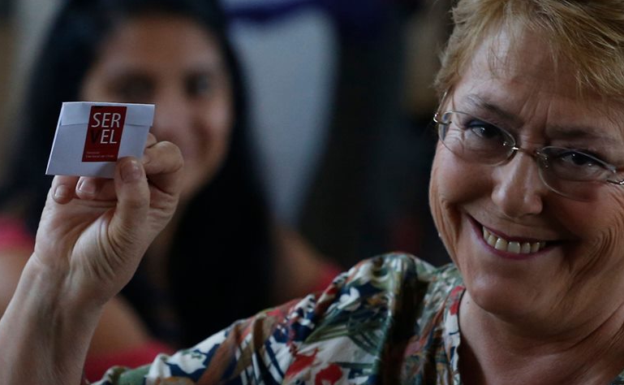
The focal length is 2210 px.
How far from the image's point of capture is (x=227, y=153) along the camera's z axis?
21.9 feet

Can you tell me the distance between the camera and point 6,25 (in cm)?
823

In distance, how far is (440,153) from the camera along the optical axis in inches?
112

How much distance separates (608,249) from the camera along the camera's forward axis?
2695 mm

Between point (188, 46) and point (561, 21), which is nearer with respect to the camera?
point (561, 21)

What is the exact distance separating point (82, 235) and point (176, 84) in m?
3.40

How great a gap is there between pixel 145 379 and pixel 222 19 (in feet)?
12.1

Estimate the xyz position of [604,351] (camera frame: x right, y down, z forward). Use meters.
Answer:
(0.37, 0.20, 2.80)

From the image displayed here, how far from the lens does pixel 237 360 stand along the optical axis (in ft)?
10.2

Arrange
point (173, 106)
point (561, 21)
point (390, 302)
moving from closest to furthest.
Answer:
point (561, 21) < point (390, 302) < point (173, 106)

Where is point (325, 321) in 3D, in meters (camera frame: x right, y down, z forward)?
(0.02, 0.18, 3.10)

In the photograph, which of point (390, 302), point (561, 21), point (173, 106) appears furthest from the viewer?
point (173, 106)

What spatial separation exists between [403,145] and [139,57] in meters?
2.26

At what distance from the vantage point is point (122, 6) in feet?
20.8

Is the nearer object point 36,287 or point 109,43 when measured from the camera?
point 36,287

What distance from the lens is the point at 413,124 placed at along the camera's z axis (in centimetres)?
841

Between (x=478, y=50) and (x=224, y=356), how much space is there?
63 cm

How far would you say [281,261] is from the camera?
22.2 ft

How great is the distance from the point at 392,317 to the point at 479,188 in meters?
0.38

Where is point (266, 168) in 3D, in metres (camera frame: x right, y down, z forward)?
(-0.14, -0.08, 7.04)

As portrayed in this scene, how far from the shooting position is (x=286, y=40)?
787 cm

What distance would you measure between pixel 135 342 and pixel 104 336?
144mm

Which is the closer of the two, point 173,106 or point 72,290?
point 72,290
